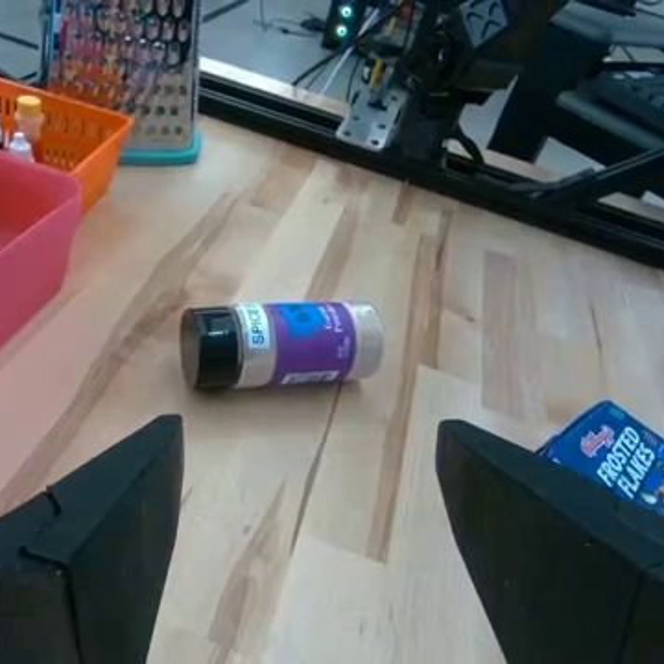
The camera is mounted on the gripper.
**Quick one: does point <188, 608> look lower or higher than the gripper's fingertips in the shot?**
lower

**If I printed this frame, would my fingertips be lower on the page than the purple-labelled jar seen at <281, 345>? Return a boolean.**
true

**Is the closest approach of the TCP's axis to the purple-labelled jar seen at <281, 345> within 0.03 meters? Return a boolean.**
false

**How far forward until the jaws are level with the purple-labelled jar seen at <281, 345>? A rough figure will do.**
20 centimeters

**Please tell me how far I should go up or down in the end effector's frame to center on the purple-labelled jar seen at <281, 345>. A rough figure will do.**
6 centimeters down

